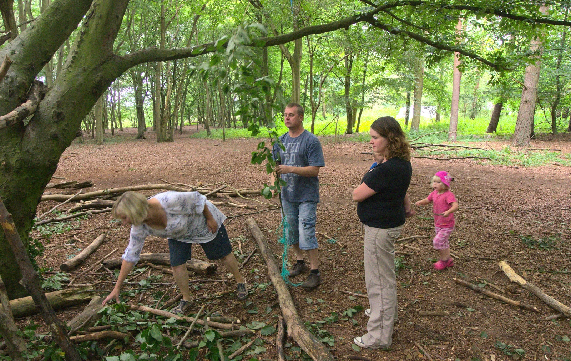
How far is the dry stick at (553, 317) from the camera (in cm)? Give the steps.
Opposite edges: (539, 320), (564, 315)
Real size ≈ 23.7 cm
Apparent size = √((564 − 539)² + (320 − 315)²) = 25 px
Focal length ≈ 320 px
Distance from the camera = focal length × real size ÷ apparent size = 320 × 23.7 ÷ 25 = 303.4 cm
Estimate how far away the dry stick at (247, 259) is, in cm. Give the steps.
Opposite edges: (256, 248), (239, 269)
Real size ≈ 36.4 cm
Apparent size = √((256 − 239)² + (269 − 248)²) = 27 px
Distance from the camera = focal length × real size ÷ apparent size = 320 × 36.4 ÷ 27 = 431.4 cm
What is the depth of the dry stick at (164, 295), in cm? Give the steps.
Opposite edges: (174, 282), (155, 308)
Real size ≈ 34.6 cm
Apparent size = √((174 − 155)² + (308 − 282)²) = 32 px
Distance from the camera = focal length × real size ÷ apparent size = 320 × 34.6 ÷ 32 = 346.0 cm
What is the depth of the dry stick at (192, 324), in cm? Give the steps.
Opposite edges: (204, 305), (177, 348)
Real size ≈ 42.6 cm
Apparent size = √((204 − 177)² + (348 − 305)²) = 51 px
Distance from the camera = focal length × real size ÷ apparent size = 320 × 42.6 ÷ 51 = 267.3 cm
